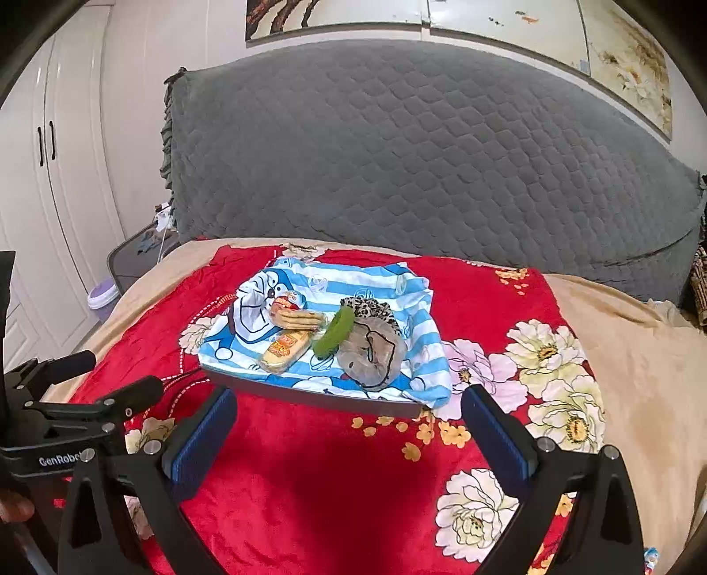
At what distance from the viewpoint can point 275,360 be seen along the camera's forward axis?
354 mm

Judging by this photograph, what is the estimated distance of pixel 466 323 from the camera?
42.5cm

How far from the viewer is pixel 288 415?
320mm

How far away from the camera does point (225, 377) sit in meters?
0.332

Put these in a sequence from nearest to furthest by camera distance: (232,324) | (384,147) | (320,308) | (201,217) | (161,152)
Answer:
(232,324), (320,308), (384,147), (201,217), (161,152)

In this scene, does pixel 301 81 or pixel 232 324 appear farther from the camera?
pixel 301 81

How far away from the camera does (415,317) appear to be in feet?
1.271

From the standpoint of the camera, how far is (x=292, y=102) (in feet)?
1.783

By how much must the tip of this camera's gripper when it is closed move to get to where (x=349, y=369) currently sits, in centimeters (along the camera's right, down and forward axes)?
(-0.4, 4.1, 21.4)

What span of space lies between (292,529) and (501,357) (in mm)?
359

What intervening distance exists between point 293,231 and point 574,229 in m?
0.809

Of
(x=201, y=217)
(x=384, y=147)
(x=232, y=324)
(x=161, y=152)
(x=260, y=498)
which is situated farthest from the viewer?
(x=161, y=152)

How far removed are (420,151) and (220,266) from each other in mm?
557

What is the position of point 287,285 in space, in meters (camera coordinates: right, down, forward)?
(-0.119, -0.043, 0.494)

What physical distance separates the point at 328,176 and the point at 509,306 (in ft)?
1.710

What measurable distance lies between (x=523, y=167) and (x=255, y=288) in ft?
2.258

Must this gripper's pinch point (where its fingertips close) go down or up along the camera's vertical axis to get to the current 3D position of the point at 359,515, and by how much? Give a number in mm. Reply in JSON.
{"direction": "down", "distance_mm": 171}

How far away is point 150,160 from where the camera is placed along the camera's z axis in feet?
2.990

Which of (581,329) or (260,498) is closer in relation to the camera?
(260,498)

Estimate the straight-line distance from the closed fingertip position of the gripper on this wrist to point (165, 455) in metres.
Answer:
0.091

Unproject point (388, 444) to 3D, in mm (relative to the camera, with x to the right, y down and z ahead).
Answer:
(42, 155, 281)

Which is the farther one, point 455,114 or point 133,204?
point 133,204

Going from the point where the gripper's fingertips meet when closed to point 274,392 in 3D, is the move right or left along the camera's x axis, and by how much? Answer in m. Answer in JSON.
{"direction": "left", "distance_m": 0.100}

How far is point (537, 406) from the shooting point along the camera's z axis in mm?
282

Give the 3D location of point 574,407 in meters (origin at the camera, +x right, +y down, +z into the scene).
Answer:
(0.300, 0.132, 0.256)

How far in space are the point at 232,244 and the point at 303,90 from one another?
46.7cm

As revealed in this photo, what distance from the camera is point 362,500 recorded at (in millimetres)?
229
